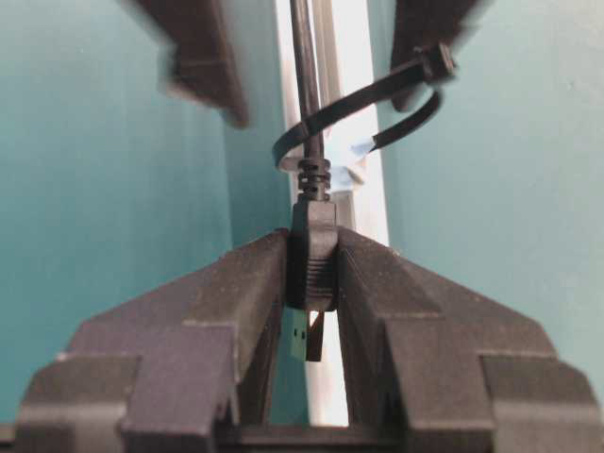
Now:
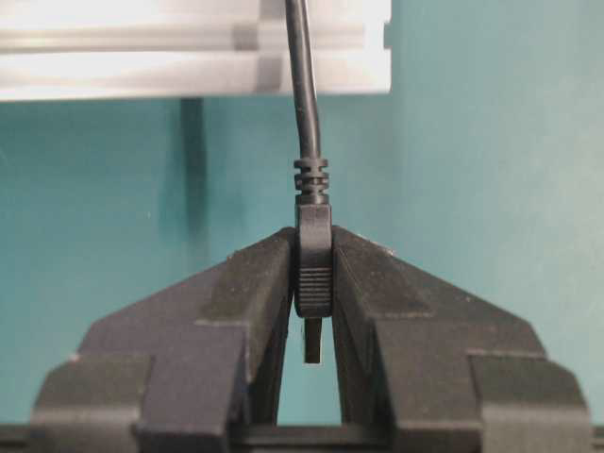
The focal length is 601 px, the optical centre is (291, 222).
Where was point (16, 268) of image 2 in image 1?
out of view
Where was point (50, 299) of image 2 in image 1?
out of view
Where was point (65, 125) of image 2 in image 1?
out of view
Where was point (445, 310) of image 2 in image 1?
on the gripper
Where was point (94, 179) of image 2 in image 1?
out of view
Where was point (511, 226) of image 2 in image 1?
out of view
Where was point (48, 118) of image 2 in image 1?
out of view
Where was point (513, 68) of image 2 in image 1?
out of view
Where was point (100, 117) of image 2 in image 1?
out of view
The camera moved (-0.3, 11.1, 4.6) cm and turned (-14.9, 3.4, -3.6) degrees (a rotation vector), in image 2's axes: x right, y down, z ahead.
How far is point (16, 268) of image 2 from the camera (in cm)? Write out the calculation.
Match in image 1: out of view, so can't triangulate
Depth ≈ 18.7 cm
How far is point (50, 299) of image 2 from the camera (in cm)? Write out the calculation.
Match in image 1: out of view, so can't triangulate
Depth ≈ 19.0 cm
